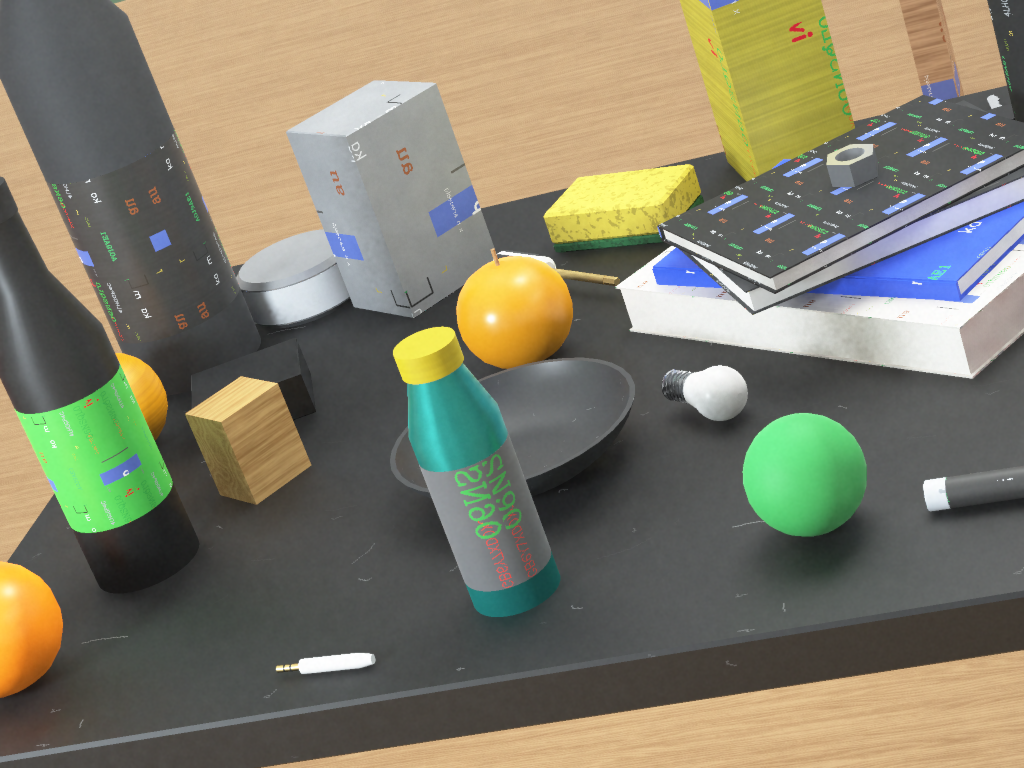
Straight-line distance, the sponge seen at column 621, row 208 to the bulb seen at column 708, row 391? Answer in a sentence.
That's roughly 28.0 cm.

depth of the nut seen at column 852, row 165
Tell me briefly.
Looks like 115.6 cm.

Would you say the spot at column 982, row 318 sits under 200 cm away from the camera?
Yes

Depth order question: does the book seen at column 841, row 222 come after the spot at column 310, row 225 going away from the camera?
No

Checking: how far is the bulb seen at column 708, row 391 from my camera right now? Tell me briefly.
About 109.8 cm from the camera.

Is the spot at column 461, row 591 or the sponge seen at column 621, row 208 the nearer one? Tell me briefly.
Looks like the spot at column 461, row 591.

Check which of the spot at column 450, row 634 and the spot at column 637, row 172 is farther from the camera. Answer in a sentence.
My answer is the spot at column 637, row 172.

